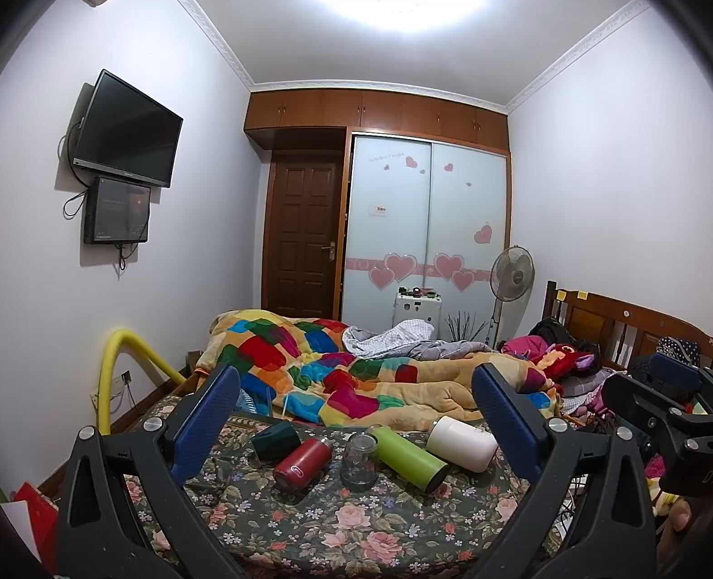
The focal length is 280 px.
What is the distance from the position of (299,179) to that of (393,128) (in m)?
1.226

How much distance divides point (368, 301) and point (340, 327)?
3.543 ft

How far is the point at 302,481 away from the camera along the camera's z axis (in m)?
0.373

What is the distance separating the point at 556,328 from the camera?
1.291 m

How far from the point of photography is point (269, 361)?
91.6 cm

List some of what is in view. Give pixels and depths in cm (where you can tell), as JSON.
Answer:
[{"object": "patchwork quilt", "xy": [355, 379]}, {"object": "red bottle", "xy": [303, 461], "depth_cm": 40.4}, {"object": "dark green cup", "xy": [276, 440], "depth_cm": 44.9}, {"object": "green bottle", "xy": [410, 456], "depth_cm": 42.3}, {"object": "floral-covered table", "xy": [337, 529]}, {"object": "white cup", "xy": [462, 442], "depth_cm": 43.5}]

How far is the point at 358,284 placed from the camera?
2.425 metres

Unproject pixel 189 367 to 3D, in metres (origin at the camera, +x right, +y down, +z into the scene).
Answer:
(-1.219, 0.576, 1.711)

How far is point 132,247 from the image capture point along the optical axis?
3.573 ft

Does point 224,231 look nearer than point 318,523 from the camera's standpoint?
No

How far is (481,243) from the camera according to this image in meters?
2.328

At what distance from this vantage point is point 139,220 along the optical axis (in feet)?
3.424

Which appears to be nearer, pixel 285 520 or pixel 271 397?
pixel 285 520

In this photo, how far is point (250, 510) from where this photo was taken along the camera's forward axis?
0.321m

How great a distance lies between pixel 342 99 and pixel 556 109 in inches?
73.40

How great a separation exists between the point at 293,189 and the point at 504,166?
2.254m

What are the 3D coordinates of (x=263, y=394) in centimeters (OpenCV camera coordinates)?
(-28.3, 32.2, 77.4)

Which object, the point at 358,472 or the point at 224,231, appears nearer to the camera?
the point at 358,472
